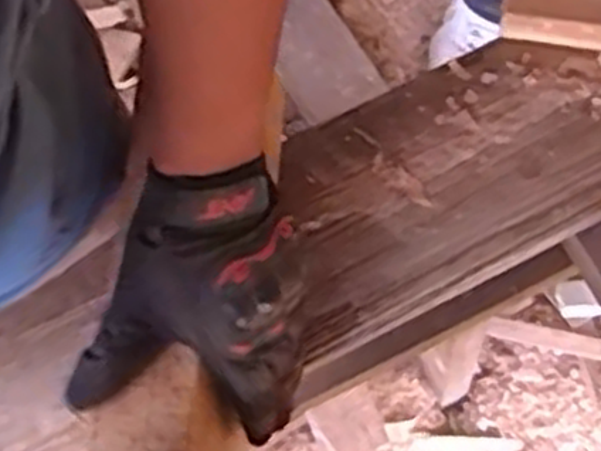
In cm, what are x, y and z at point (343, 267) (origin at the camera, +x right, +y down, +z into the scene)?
(3.1, 2.9, 68.8)

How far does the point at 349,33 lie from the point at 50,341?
0.805 metres

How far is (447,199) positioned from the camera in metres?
0.696

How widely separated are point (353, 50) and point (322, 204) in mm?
722

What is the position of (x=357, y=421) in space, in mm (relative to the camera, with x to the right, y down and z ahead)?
(73, 243, 1234)

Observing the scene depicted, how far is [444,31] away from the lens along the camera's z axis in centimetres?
141.7

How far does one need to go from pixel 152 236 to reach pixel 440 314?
0.336 m

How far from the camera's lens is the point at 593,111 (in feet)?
2.315

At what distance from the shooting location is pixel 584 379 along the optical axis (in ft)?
4.179

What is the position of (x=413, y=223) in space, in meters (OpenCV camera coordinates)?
(0.079, -0.001, 0.694)

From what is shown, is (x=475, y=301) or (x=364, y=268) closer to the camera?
(x=364, y=268)

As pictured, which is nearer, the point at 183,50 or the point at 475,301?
the point at 183,50

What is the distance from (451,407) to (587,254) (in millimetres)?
637

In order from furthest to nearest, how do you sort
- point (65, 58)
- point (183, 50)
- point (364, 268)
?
1. point (364, 268)
2. point (65, 58)
3. point (183, 50)

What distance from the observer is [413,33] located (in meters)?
1.449

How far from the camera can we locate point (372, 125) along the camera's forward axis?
2.354ft

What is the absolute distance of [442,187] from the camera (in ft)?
2.293

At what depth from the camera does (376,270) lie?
0.684 metres

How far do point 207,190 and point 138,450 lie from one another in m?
0.150

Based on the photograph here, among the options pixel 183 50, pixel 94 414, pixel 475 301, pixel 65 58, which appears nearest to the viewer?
pixel 183 50

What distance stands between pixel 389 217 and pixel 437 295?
6.4 centimetres

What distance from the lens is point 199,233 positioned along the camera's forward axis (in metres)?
0.524

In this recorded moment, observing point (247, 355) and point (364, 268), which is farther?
point (364, 268)
